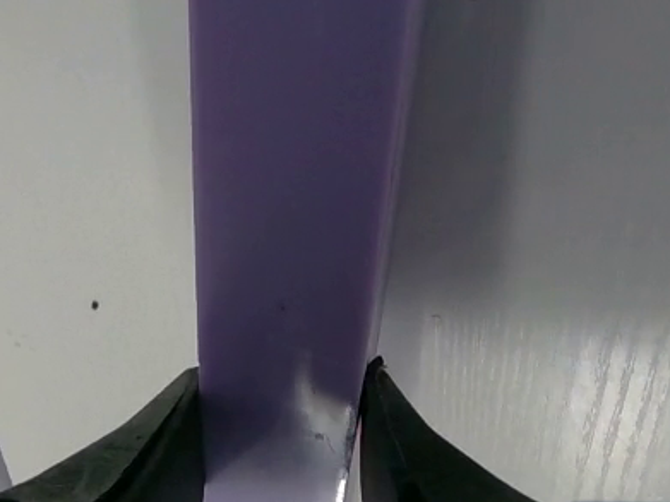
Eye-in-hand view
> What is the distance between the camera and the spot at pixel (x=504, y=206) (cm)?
13.7 centimetres
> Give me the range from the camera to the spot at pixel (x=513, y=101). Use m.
0.129 metres
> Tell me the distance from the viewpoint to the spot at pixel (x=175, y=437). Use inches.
4.1 inches
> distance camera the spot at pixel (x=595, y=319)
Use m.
0.138 metres
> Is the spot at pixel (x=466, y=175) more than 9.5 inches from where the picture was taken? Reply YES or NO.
NO
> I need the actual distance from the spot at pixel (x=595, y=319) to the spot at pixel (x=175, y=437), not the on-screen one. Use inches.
3.4 inches
